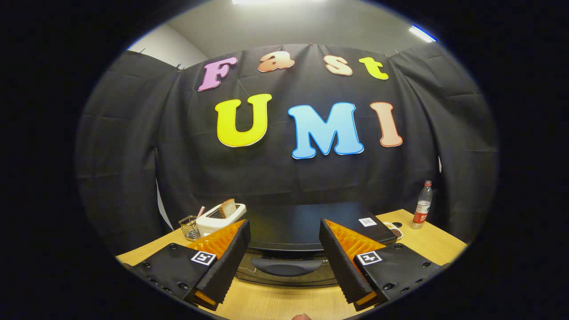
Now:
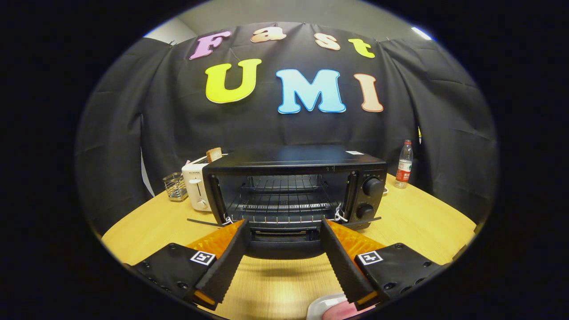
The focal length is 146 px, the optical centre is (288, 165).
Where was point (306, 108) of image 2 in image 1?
[321, 151]
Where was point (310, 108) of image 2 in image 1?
[326, 152]
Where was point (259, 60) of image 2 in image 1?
[269, 96]
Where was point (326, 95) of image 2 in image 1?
[342, 135]
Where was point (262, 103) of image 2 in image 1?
[276, 146]
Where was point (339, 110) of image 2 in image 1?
[357, 151]
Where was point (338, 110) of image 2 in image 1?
[356, 150]
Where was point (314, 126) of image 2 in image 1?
[331, 171]
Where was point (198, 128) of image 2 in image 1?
[213, 171]
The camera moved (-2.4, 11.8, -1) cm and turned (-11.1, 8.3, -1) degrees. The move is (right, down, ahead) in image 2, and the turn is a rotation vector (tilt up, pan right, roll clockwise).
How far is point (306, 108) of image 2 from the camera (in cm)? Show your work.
Same point in image 1: (321, 151)
Lens distortion: too large to triangulate
Estimated depth ≈ 65.0 cm
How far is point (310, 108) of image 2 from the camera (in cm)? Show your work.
Same point in image 1: (326, 152)
Lens distortion: too large to triangulate
Estimated depth ≈ 65.1 cm
